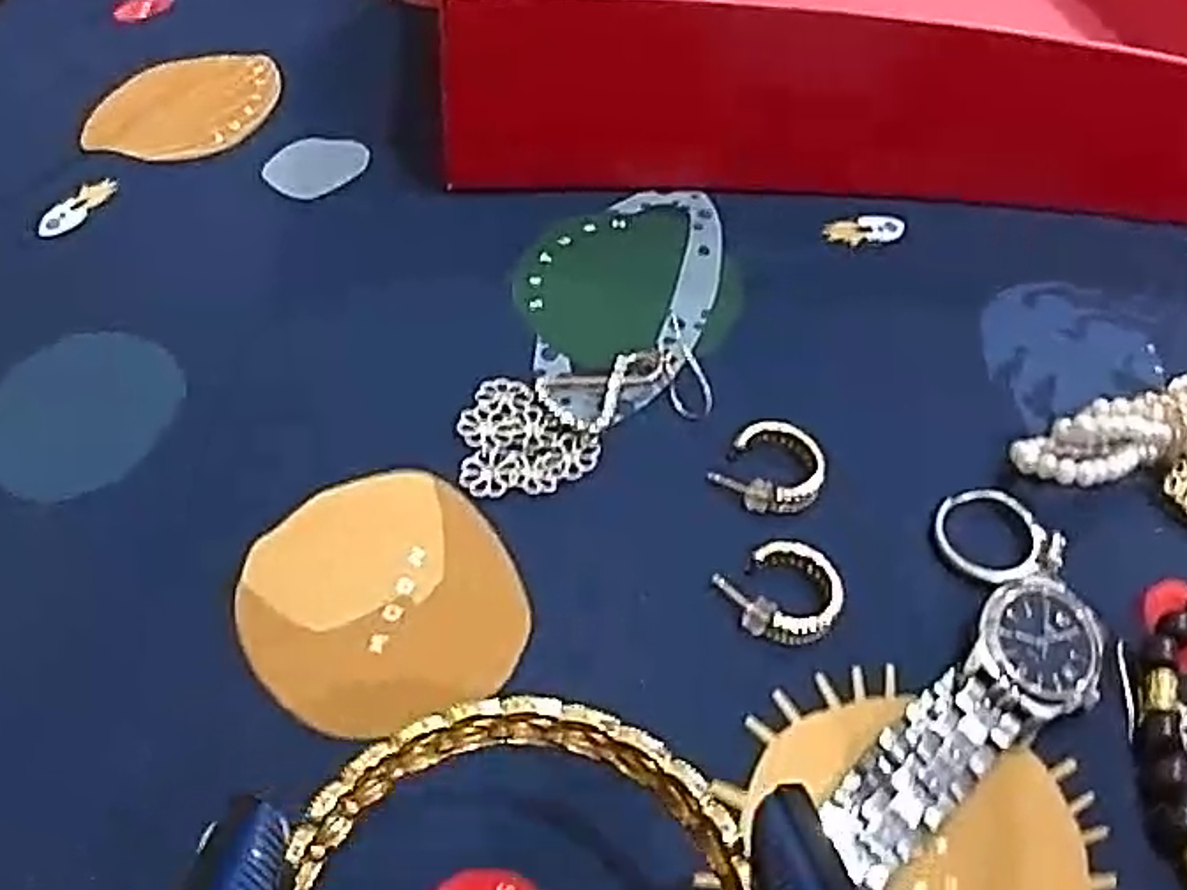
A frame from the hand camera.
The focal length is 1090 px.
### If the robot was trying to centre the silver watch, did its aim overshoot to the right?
no

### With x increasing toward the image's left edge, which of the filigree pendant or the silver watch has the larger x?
the filigree pendant

